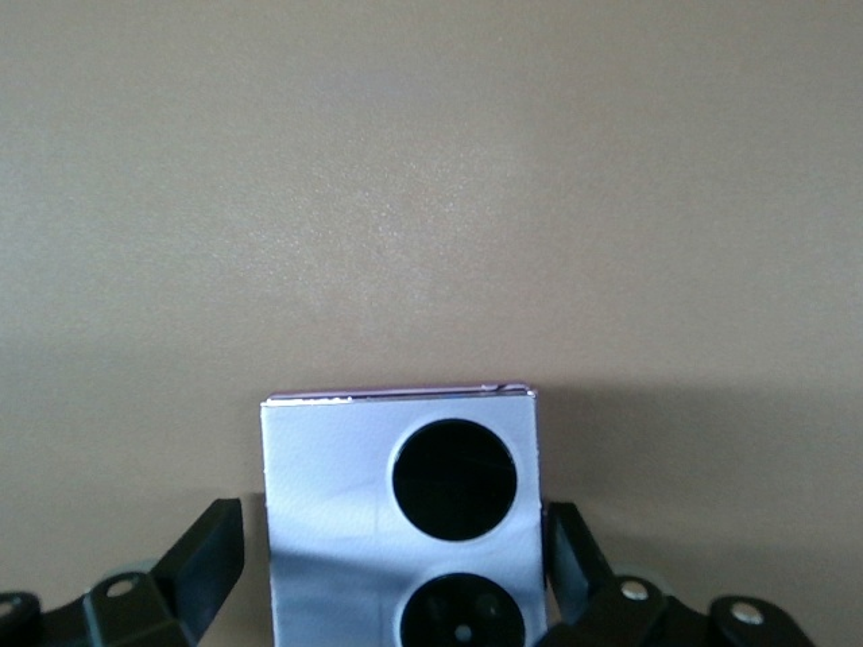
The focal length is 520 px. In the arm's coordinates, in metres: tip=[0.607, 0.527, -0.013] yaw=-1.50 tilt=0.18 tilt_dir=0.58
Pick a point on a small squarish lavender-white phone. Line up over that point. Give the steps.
Small squarish lavender-white phone: at (331, 520)
Spot straight below the gripper: (400, 515)
Gap right in the picture ≈ -0.012 m
Gap up in the picture ≈ 0.009 m
Picture right, in the arm's axes = (cos(yaw), sin(yaw)) = (cos(-1.50), sin(-1.50)) = (0.071, -0.997)
Picture up, in the arm's axes = (-sin(yaw), cos(yaw)) = (0.997, 0.071)
Move = gap right × picture right + gap up × picture up = -0.012 × (0.071, -0.997) + 0.009 × (0.997, 0.071) = (0.008, 0.013) m
New position = tip + move = (0.607, 0.527) + (0.008, 0.013) = (0.615, 0.540) m
Distance to move = √(0.008² + 0.013²) = 0.015 m
Lined up before the move (within 0.02 m)? 0.015 < 0.02, so yes
